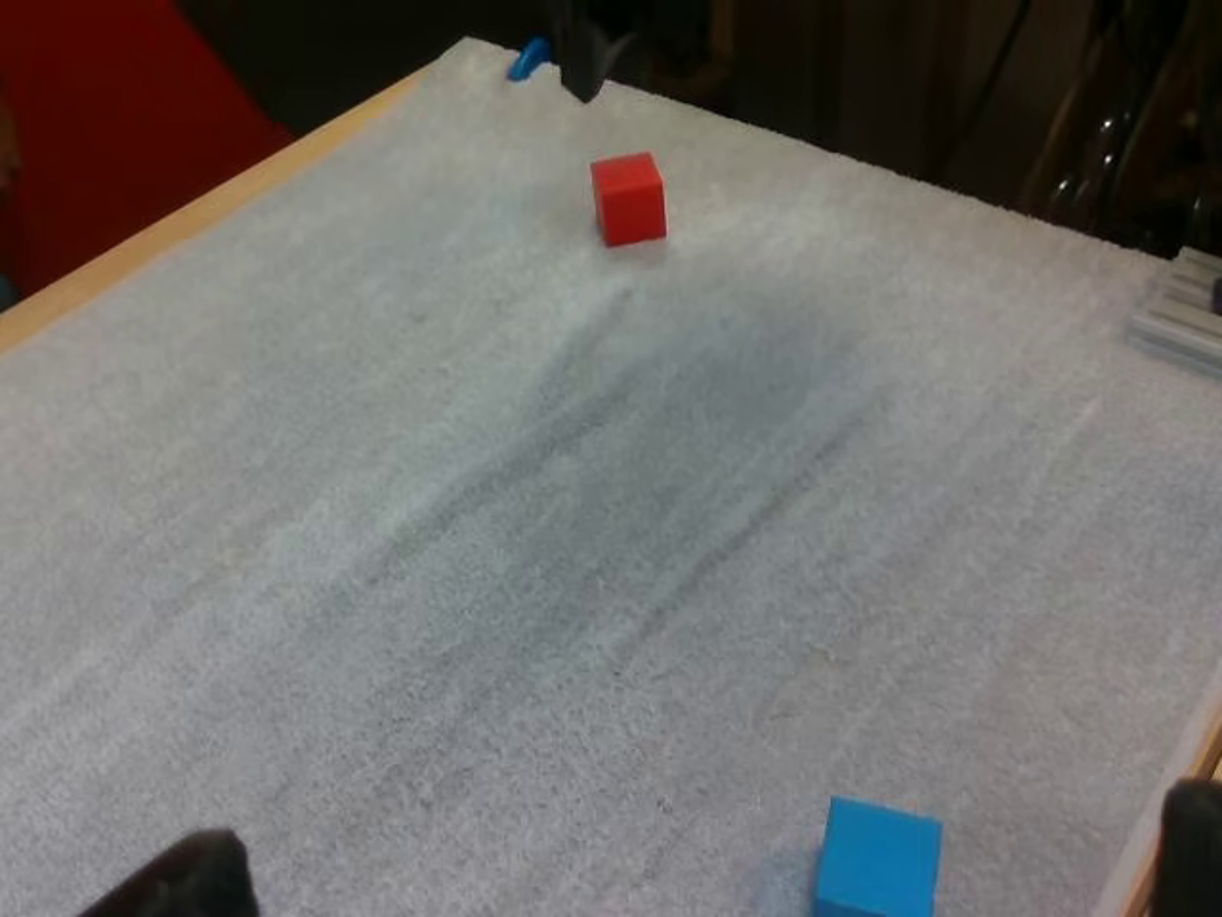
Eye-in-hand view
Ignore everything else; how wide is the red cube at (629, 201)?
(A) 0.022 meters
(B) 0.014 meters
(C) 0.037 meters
C
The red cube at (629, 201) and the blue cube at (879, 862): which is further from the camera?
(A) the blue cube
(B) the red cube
B
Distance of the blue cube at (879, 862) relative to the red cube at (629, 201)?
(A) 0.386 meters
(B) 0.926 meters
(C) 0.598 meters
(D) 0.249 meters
A
